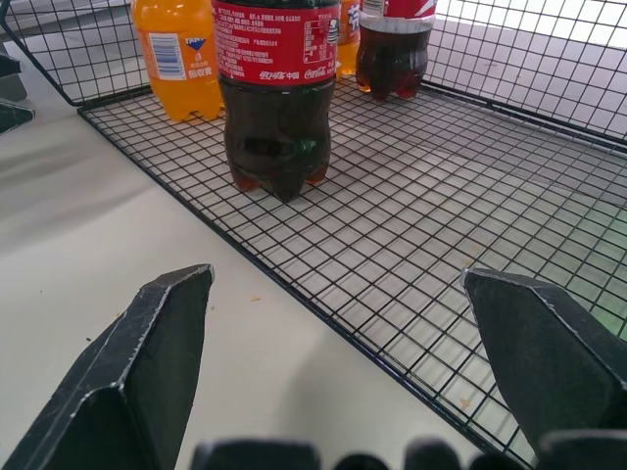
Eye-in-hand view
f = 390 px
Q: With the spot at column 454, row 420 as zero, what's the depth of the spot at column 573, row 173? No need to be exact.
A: The depth gap between the spot at column 454, row 420 and the farther spot at column 573, row 173 is 130mm.
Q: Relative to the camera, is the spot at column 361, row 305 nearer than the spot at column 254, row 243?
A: yep
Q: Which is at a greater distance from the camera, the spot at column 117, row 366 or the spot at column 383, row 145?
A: Of the spot at column 117, row 366 and the spot at column 383, row 145, the camera is farther from the spot at column 383, row 145.
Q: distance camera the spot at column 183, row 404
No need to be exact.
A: In this image, the depth of the spot at column 183, row 404 is roughly 78mm.
